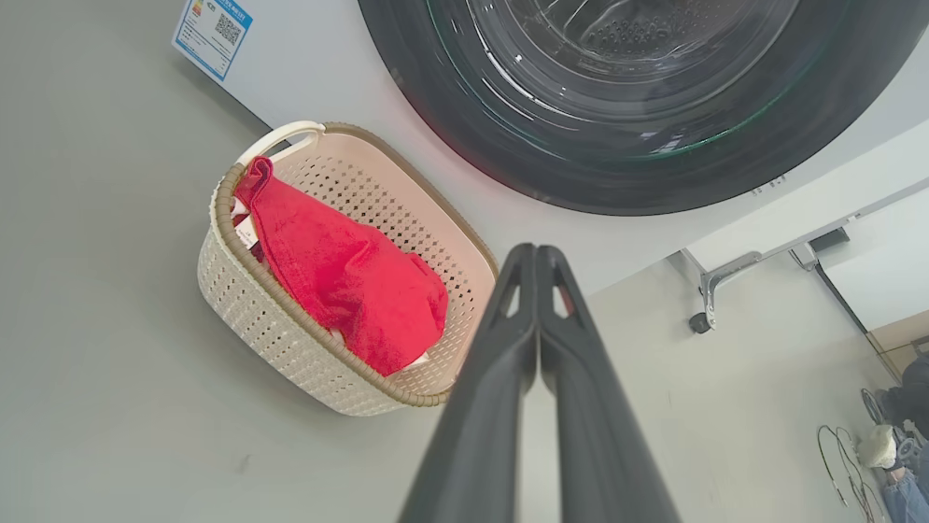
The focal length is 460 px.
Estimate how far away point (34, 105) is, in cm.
38.9
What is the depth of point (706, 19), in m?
0.43
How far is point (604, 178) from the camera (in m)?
0.48
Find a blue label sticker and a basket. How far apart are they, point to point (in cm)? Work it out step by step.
Blue label sticker: pixel (215, 24), depth ≈ 49.9 cm
Basket: pixel (339, 164), depth ≈ 53.7 cm
Gap across the image ≈ 20.2 cm
Depth gap = 53.7 − 49.9 = 3.8 cm
Distance = √(gap across the image² + depth gap²) = √(20.2² + 3.8²) = 20.6 cm
